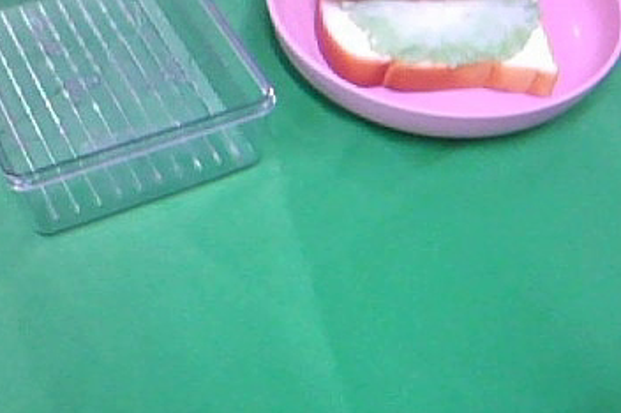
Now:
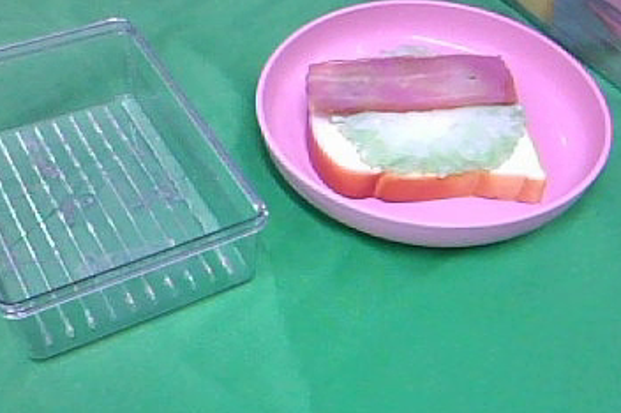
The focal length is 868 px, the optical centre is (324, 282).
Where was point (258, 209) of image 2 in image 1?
[265, 92]
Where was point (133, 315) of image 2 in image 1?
[138, 193]
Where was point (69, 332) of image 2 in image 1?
[75, 208]
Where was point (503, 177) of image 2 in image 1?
[515, 69]
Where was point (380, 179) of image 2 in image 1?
[389, 67]
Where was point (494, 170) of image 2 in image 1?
[506, 61]
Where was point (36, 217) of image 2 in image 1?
[41, 94]
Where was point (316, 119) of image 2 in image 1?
[326, 4]
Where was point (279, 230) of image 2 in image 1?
[286, 115]
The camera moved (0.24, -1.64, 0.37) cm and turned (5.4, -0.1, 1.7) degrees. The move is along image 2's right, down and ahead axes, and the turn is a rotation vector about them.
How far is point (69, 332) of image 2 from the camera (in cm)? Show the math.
Same point in image 1: (75, 208)
Lens distortion: small
Corrected for the turn = (75, 208) rotated by (-5.4, 0.1, -1.7) degrees = (77, 297)
Disparity in y = 297 - 332 = -35 px
Pixels from centre = 297 - 282 = 15 px
Depth = (focal length * move down - pixels from centre * move ahead) / disparity = (868 * (-1.64) - 15 * 0.37) / (-35) = (-1423.52 - 5.55) / (-35) = -1429.07 / (-35) = 40.8 cm
